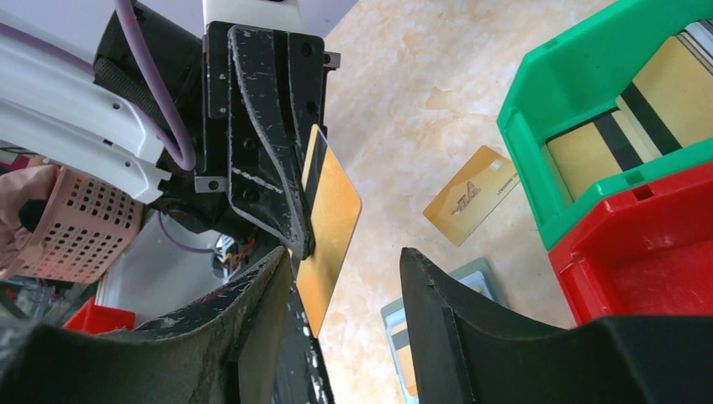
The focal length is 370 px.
Measured sideways from the fingers, the position of the green bin at (575, 71) is 15.7 cm to the right.
The gap between the jaw tips and the gold card at (486, 178) is about 21.3 cm.
For the fingertips to be even with the green bin at (575, 71), the arm must advance 15.1 cm.
